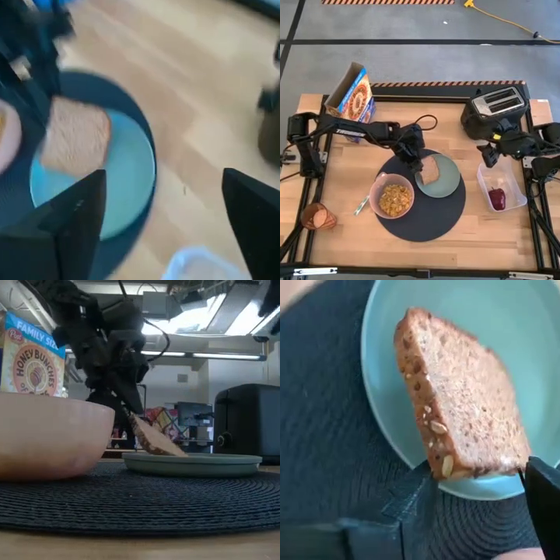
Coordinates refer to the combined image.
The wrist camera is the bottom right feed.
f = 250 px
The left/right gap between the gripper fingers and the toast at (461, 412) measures 0.3 in left.
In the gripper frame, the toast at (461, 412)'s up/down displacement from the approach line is 0.8 in up.
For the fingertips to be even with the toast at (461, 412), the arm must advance 0.4 in.
